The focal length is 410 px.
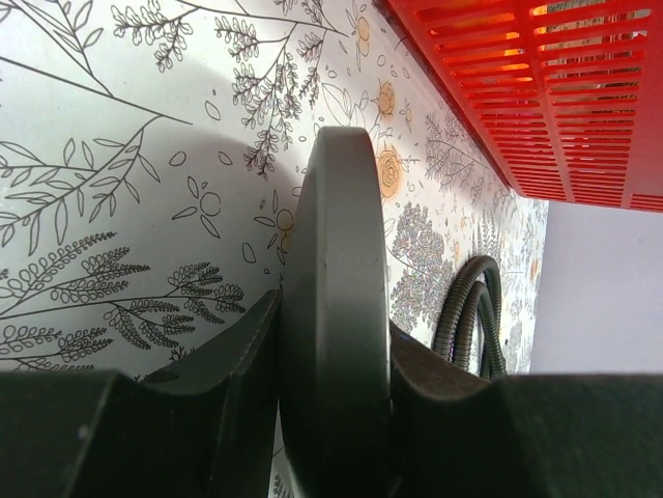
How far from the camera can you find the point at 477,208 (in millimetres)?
382

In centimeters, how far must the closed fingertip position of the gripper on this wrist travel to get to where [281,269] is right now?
2.3

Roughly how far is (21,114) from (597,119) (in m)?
0.30

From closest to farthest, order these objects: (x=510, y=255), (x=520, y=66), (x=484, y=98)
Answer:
1. (x=520, y=66)
2. (x=484, y=98)
3. (x=510, y=255)

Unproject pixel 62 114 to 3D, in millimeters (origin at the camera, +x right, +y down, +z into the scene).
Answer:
(-61, -32, 94)

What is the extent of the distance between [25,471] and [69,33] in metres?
0.10

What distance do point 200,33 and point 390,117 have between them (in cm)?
12.8

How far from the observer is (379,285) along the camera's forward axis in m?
0.08

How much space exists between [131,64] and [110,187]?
0.108 ft

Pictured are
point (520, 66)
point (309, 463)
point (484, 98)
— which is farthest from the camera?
point (484, 98)

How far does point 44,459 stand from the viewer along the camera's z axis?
0.03 meters

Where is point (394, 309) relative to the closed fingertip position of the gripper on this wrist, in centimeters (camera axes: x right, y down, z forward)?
(4.5, 1.7, 10.2)

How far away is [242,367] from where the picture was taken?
0.08 meters

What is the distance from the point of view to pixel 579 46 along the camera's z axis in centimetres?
19.5

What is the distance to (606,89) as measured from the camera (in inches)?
8.77

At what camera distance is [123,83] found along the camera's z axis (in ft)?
0.34

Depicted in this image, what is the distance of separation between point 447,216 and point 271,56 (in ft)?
0.68

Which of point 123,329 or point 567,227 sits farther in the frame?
point 567,227

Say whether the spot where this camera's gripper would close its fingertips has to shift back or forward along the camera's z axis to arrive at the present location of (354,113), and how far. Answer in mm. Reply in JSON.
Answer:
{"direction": "forward", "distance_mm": 46}

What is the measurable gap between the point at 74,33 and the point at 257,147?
0.06 m

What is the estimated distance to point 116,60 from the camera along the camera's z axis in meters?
0.10

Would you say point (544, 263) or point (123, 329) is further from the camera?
point (544, 263)

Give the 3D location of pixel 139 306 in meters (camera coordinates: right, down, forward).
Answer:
(-0.052, 0.015, 0.114)

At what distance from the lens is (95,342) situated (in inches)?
4.12

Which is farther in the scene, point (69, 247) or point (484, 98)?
point (484, 98)

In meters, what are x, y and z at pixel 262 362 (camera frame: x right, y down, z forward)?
(-0.014, 0.026, 0.096)

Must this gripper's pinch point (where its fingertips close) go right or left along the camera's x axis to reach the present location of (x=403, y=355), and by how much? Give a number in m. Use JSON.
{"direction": "right", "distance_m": 0.019}
